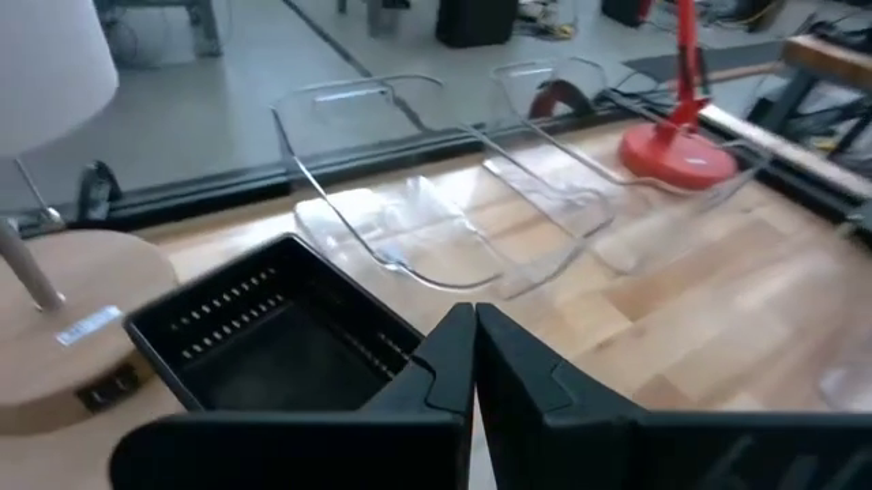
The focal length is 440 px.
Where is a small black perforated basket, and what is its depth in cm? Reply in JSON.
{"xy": [270, 338], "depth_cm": 29.7}
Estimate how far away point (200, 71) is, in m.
2.375
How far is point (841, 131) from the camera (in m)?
2.031
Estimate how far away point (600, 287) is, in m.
0.404
